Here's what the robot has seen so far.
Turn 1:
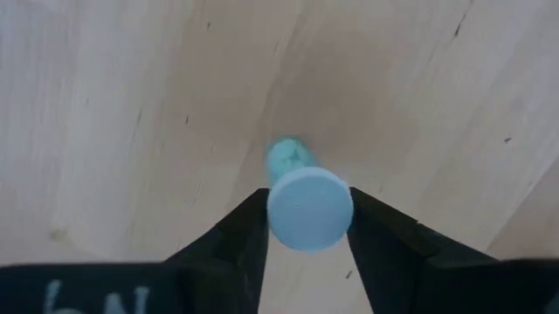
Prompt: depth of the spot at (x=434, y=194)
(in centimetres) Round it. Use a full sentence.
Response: Along the camera's viewing axis, the spot at (x=434, y=194) is 14 centimeters out.

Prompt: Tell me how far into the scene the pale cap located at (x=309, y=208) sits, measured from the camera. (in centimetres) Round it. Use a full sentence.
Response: The pale cap located at (x=309, y=208) lies at roughly 9 centimeters from the camera.

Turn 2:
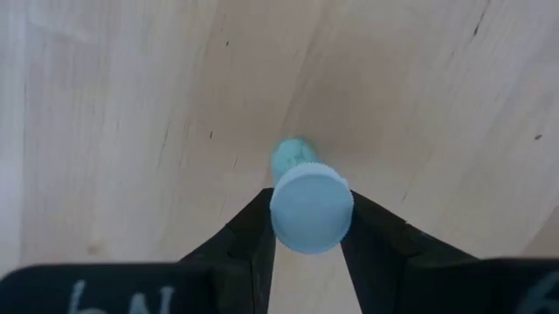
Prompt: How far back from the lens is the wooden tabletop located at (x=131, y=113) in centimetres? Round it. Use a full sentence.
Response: The camera depth at the wooden tabletop located at (x=131, y=113) is 15 centimeters.

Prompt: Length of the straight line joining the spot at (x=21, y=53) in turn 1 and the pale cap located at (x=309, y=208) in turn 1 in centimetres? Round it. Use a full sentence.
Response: The vector from the spot at (x=21, y=53) in turn 1 to the pale cap located at (x=309, y=208) in turn 1 has a length of 16 centimeters.

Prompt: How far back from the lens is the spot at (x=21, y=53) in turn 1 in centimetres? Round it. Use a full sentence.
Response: The estimated depth of the spot at (x=21, y=53) in turn 1 from the camera is 14 centimeters.

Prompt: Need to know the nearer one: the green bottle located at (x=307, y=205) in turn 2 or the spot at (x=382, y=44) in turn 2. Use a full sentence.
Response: Between the green bottle located at (x=307, y=205) in turn 2 and the spot at (x=382, y=44) in turn 2, the one that comes first in depth is the green bottle located at (x=307, y=205) in turn 2.

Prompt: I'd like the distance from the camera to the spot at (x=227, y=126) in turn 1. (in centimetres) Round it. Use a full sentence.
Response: The camera depth at the spot at (x=227, y=126) in turn 1 is 14 centimeters.

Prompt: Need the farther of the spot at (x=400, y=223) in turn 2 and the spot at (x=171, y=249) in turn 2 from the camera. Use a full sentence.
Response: Seen from the camera, of the spot at (x=400, y=223) in turn 2 and the spot at (x=171, y=249) in turn 2 the further one is the spot at (x=171, y=249) in turn 2.

